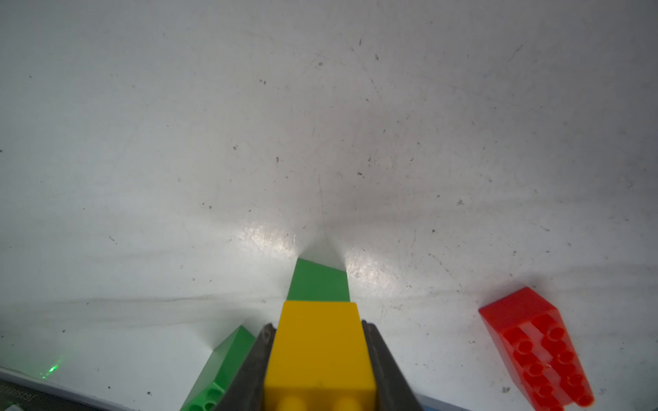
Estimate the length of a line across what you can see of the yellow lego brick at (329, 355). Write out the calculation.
Real span ≈ 3.0 cm
Edge pixels: (270, 355), (368, 355)
Span in pixels = 368 − 270 = 98 px
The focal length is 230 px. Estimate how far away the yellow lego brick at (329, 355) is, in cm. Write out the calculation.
Depth = focal length × real span ÷ span in pixels = 230 × 3.0 ÷ 98 = 7.0 cm
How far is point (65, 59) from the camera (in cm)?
11.7
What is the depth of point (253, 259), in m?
0.14
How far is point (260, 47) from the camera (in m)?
0.11
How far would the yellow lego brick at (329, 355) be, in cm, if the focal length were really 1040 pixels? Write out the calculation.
Depth = focal length × real span ÷ span in pixels = 1040 × 3.0 ÷ 98 = 31.8 cm
